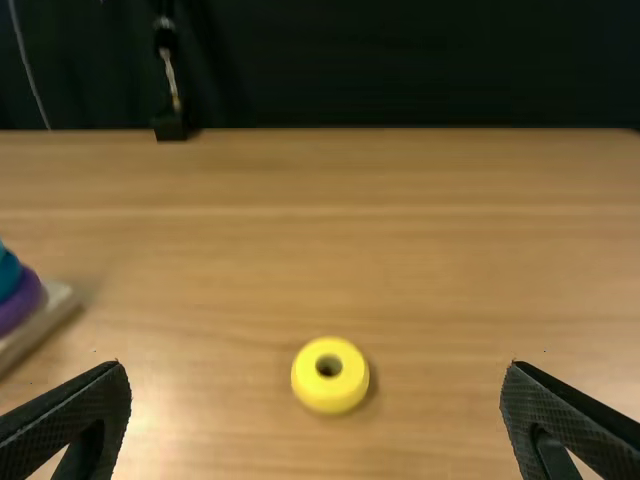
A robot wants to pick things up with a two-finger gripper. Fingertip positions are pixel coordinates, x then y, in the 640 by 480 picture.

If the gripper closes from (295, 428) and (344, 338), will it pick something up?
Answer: Yes

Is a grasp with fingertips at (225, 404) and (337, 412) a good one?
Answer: No

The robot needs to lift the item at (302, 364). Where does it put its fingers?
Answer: [[276, 381], [383, 384]]

